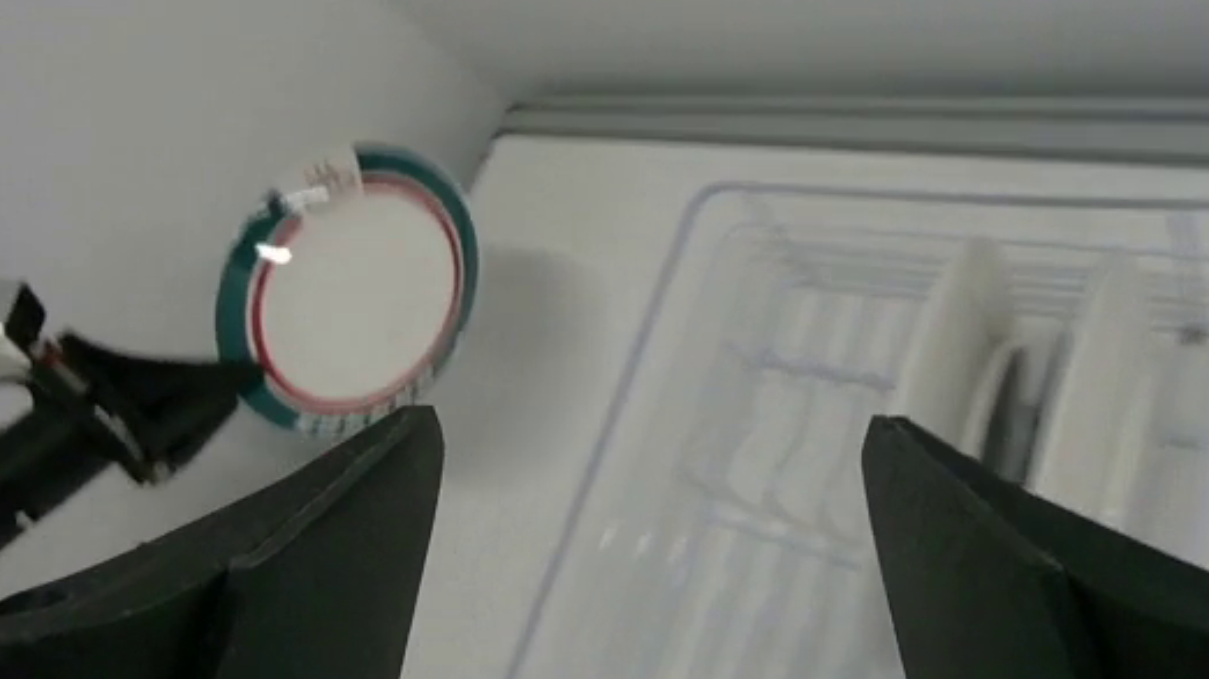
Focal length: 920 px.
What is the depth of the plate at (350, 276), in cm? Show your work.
True size ≈ 19.7 cm
Edge pixels: (280, 422), (414, 154)
Size in pixels = √((414 - 280)² + (422 - 154)²) = 300 px
Distance from the camera = focal length × true size / size in pixels = 920 × 19.7 / 300 = 60.4 cm
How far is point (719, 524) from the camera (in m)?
0.60
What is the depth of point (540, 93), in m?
0.99
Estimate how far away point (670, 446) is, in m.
0.65
